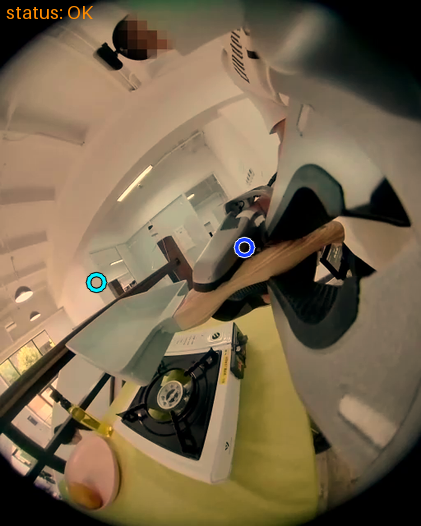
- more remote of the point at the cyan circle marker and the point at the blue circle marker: point at the cyan circle marker
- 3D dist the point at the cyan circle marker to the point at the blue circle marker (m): 3.6
